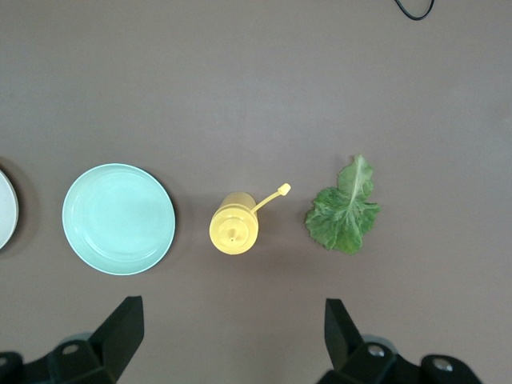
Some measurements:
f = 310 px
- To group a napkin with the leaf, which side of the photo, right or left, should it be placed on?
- Right
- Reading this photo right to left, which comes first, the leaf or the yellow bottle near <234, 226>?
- The leaf
